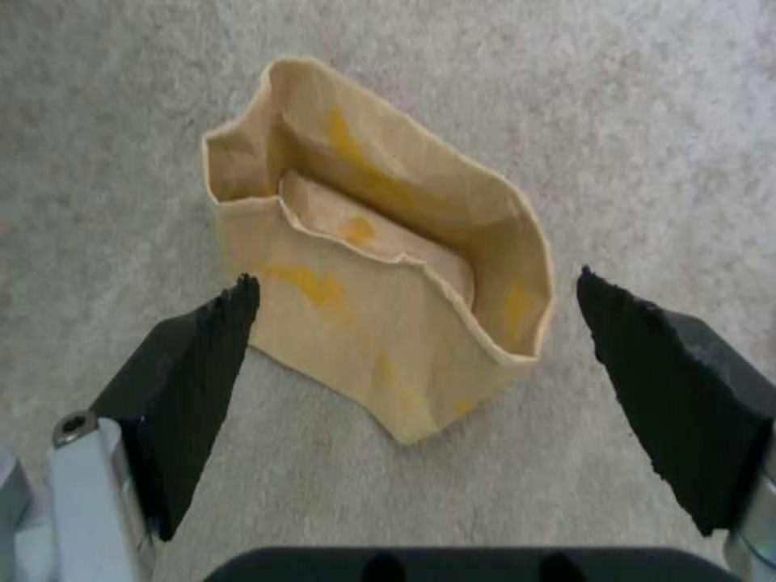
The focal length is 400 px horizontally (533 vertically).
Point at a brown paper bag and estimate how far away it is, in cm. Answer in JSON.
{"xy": [380, 267], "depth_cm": 20.7}
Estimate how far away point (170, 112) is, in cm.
26.5
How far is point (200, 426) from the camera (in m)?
0.090
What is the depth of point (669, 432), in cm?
8.9
